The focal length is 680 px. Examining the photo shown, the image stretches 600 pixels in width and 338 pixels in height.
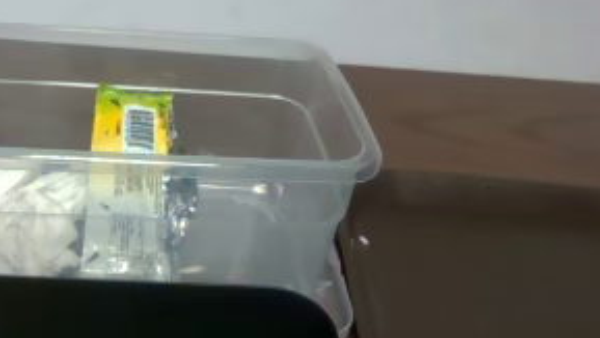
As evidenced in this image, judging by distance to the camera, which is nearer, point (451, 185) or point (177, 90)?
point (177, 90)

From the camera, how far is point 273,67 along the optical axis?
15.10 inches

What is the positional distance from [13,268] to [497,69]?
0.50 m

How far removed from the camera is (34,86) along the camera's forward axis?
0.38 m

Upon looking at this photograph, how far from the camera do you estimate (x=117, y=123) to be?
1.165 feet

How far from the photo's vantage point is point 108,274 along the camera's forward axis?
298 millimetres

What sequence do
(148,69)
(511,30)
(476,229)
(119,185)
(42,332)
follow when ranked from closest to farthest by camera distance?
(119,185)
(42,332)
(148,69)
(476,229)
(511,30)

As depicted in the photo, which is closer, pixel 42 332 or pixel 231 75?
pixel 42 332

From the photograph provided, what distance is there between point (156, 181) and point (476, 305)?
20.0 cm

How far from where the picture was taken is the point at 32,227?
27.2cm

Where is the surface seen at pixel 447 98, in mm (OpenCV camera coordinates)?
(120, -60, 607)

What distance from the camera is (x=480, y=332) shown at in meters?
0.36

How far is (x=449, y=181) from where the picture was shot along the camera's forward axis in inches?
18.15

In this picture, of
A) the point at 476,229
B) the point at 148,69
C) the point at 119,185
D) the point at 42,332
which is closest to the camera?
the point at 119,185

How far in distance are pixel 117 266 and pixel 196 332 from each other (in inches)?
1.84

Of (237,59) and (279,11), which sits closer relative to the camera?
(237,59)

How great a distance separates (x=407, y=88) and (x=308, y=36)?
98 millimetres

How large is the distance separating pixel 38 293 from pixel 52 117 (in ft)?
0.47

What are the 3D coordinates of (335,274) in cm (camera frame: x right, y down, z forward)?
(1.7, 5.6, 36.8)

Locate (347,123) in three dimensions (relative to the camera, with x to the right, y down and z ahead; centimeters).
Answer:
(2.0, -2.1, 31.9)

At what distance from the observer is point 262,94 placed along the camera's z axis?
15.48 inches

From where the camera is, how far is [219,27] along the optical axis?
60.5cm

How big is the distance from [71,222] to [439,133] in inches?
13.49
